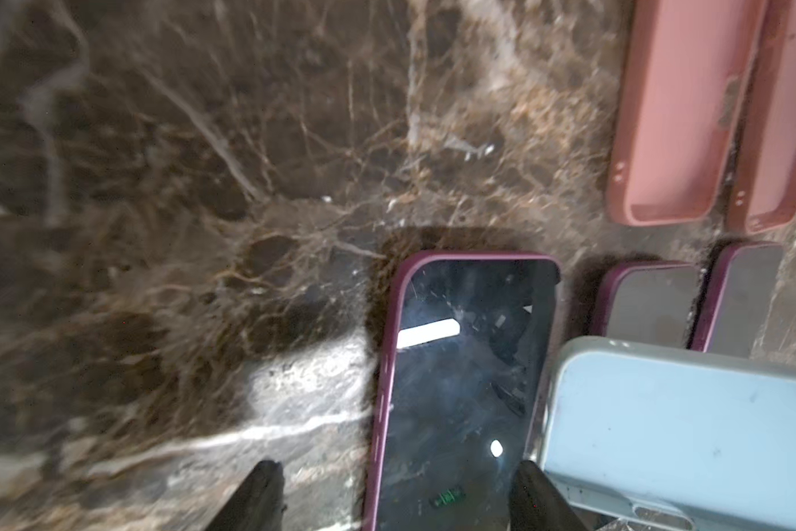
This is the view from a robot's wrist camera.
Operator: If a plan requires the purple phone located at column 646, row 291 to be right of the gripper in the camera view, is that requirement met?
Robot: yes
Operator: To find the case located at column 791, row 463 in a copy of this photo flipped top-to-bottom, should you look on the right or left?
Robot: right
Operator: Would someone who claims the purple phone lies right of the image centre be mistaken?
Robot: no
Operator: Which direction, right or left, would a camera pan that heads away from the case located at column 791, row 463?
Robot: left
